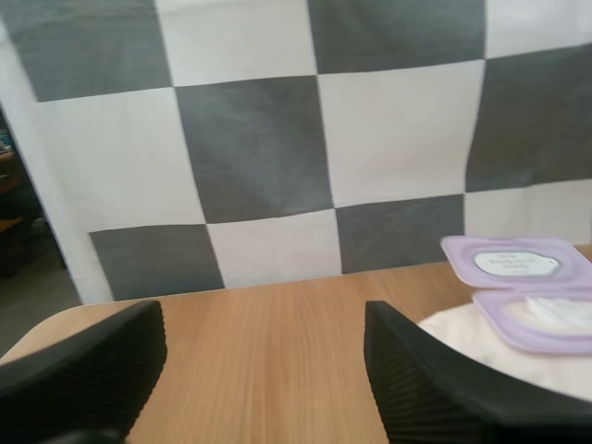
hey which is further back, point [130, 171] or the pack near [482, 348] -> Point [130, 171]
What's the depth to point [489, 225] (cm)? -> Roughly 43.0 centimeters
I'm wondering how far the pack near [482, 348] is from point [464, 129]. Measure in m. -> Roughly 0.236 meters
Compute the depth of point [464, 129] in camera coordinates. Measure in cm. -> Roughly 37.0 centimeters
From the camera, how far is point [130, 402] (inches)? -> Roughly 3.8 inches
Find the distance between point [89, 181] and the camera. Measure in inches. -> Roughly 16.3 inches
